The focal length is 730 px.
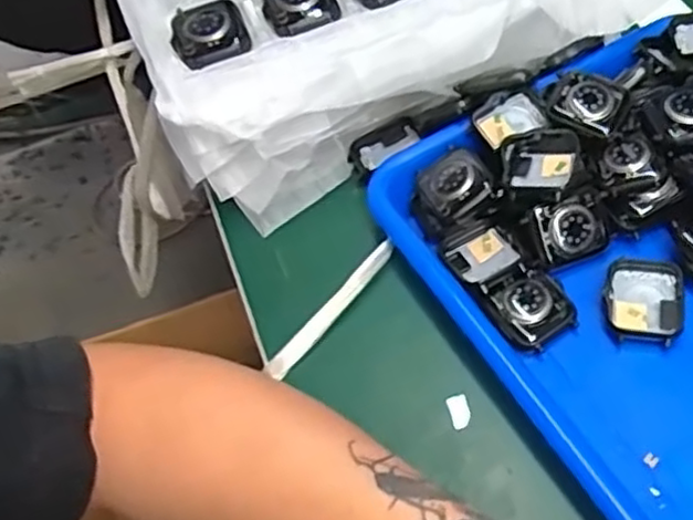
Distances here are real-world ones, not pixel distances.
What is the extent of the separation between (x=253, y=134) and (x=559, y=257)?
174mm

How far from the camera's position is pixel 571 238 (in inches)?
14.18

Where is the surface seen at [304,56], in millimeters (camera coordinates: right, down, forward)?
(-19, -107, 398)

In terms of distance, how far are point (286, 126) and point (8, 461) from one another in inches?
7.99

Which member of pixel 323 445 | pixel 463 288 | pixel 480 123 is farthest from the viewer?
pixel 480 123

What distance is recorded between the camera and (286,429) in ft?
0.956

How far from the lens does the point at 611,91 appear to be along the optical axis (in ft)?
1.248

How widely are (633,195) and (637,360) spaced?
0.087 meters

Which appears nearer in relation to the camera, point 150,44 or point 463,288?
point 463,288

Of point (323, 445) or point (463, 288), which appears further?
point (463, 288)

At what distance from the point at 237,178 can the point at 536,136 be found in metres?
0.166

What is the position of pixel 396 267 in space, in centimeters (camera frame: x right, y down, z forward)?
(2.8, 0.4, 39.0)

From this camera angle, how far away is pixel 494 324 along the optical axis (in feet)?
1.154

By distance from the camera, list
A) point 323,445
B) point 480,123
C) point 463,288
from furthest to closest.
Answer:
point 480,123
point 463,288
point 323,445

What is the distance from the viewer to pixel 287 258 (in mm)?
433

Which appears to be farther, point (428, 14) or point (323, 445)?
point (428, 14)

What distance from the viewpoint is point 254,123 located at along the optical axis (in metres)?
0.398

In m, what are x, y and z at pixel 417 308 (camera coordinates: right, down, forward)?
(0.039, 0.025, 0.379)

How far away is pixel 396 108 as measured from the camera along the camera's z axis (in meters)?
0.435

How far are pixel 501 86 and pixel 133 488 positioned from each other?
0.881ft

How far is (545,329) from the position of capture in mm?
345

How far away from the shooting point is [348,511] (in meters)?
0.259

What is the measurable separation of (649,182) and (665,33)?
0.395 feet
